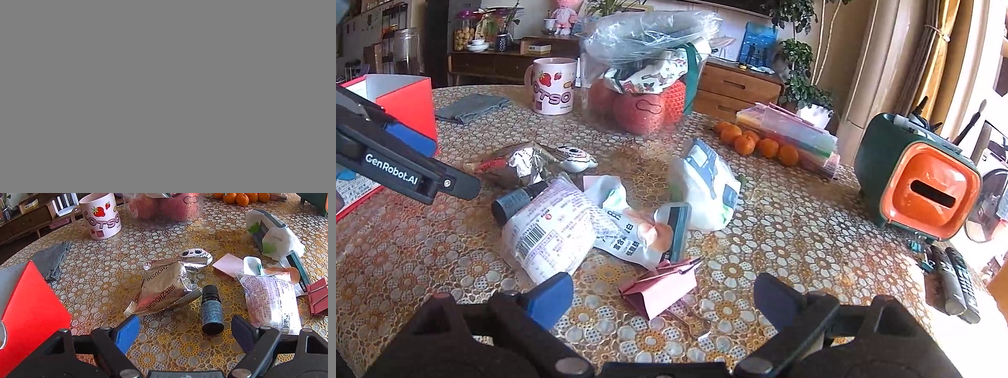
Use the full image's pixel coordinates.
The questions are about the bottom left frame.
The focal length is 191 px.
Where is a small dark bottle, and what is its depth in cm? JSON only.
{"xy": [211, 310], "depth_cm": 20.5}
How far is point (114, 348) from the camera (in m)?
0.076
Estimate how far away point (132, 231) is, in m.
0.404
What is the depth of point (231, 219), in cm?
41.6
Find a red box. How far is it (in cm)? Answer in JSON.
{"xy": [27, 321], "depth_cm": 13.8}
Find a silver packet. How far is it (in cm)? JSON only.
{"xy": [162, 291], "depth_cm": 21.5}
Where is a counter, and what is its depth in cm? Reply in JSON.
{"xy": [91, 265], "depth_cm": 32.6}
